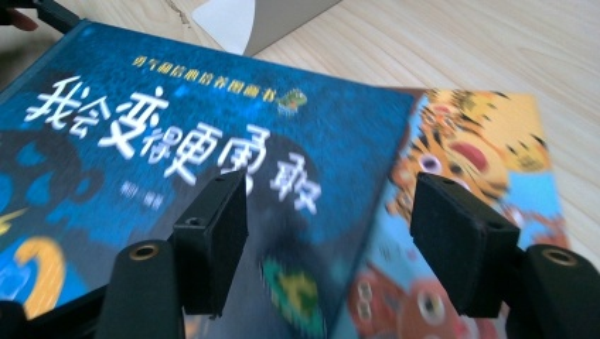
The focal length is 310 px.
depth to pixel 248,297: 9.0 cm.
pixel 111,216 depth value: 12.5 cm.
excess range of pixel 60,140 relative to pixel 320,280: 4.7 cm.
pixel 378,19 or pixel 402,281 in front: Pixel 402,281.
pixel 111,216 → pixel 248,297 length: 7.3 cm.
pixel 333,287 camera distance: 11.0 cm.
